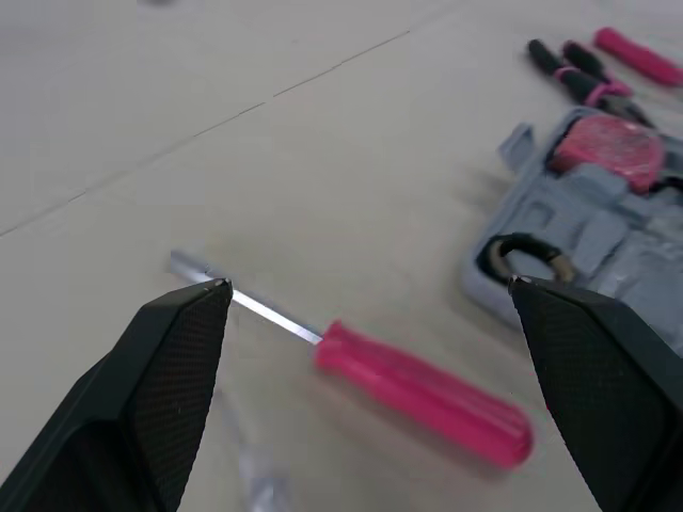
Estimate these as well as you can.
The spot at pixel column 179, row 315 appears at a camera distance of 7.3 centimeters.
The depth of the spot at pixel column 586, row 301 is 7.4 centimeters.
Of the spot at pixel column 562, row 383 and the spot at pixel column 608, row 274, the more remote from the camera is the spot at pixel column 608, row 274.
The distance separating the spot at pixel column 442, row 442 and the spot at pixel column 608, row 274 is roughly 13.3 centimeters.
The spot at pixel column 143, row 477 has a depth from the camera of 6.1 centimeters.
